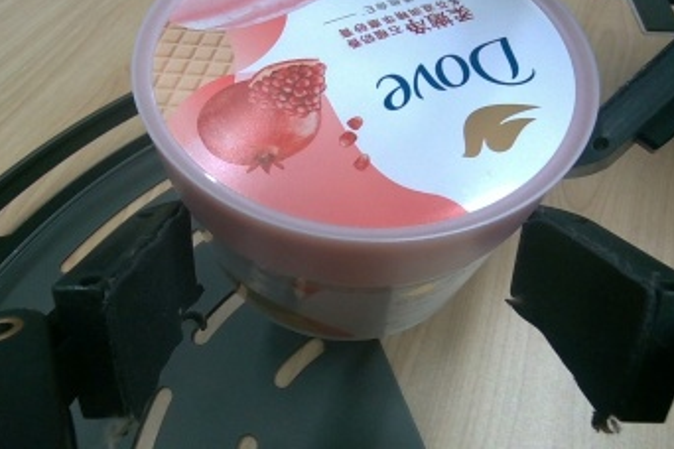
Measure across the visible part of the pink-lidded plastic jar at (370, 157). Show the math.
Real size ≈ 6.9 cm
Endpoints: (162, 157), (576, 157)
Apparent size = 576 − 162 = 414 px
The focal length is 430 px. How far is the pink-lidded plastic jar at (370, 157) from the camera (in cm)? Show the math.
Distance from the camera = focal length × real size ÷ apparent size = 430 × 6.9 ÷ 414 = 7.2 cm
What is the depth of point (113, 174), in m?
0.239
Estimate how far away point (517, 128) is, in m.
0.073
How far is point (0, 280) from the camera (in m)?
0.208
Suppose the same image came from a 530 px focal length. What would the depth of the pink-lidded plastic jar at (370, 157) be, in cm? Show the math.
Distance from the camera = focal length × real size ÷ apparent size = 530 × 6.9 ÷ 414 = 8.8 cm
